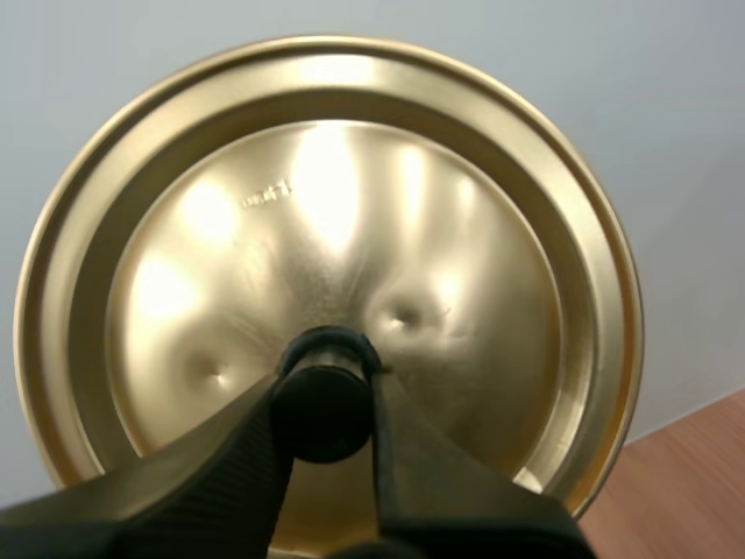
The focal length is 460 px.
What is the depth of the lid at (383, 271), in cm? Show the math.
True span ≈ 19.2 cm
Opposite edges: (28, 250), (637, 286)
Span in the image = √((637 - 28)² + (286 - 250)²) = 610 px
Depth = focal length · true span / span in the image = 460 · 19.2 / 610 = 14.5 cm
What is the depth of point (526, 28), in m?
0.267
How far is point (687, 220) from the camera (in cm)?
37.1
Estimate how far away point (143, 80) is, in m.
0.252
